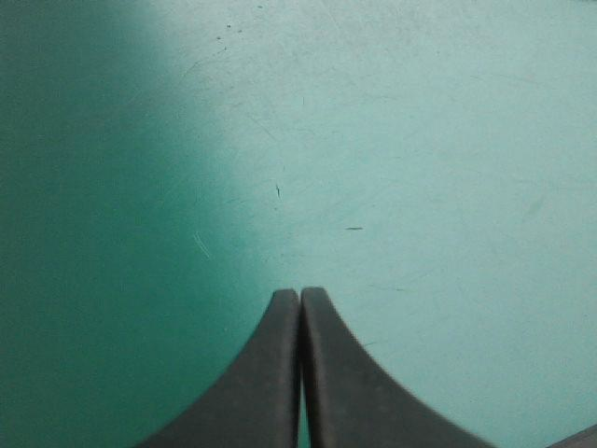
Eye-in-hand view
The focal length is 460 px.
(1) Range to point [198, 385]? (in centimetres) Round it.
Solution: 21 centimetres.
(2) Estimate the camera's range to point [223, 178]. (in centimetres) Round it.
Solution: 25 centimetres.
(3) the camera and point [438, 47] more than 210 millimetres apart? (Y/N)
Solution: Y.
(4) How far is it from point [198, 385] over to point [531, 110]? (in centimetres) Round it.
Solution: 22 centimetres.
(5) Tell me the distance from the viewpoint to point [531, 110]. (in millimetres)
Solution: 255 millimetres.
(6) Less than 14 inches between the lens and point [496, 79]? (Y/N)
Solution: Y.
